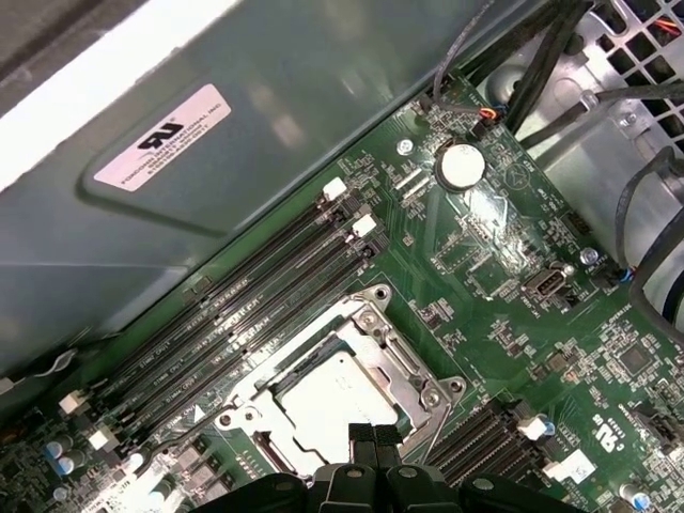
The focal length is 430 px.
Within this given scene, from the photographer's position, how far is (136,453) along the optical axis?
0.190 m

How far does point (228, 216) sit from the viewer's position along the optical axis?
16.8cm

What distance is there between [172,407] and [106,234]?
0.118 m

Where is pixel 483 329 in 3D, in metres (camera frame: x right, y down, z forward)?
(0.067, 0.031, 0.198)

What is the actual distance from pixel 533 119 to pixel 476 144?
0.140 feet

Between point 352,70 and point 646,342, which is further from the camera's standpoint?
point 646,342

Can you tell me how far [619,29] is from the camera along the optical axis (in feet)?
0.620

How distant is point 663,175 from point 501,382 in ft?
0.440

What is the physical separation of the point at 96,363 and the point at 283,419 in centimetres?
9.2

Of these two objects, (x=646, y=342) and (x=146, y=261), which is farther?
(x=646, y=342)

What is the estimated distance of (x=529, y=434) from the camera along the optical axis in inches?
7.09

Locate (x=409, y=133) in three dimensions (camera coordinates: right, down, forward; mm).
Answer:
(33, -61, 199)

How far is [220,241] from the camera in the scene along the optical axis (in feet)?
0.621

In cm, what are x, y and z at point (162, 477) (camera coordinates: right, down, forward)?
(-8.3, 10.1, 19.7)

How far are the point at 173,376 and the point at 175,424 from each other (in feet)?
0.075

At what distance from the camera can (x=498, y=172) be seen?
0.199 metres

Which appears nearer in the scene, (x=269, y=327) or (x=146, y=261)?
(x=146, y=261)

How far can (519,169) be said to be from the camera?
0.199 meters

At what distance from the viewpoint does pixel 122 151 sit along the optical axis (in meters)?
0.081

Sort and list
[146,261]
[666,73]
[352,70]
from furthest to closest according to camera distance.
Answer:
[666,73], [146,261], [352,70]

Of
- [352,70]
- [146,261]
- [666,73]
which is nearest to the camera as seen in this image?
[352,70]

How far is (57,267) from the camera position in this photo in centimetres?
10.6

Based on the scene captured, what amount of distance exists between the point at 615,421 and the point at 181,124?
0.222m
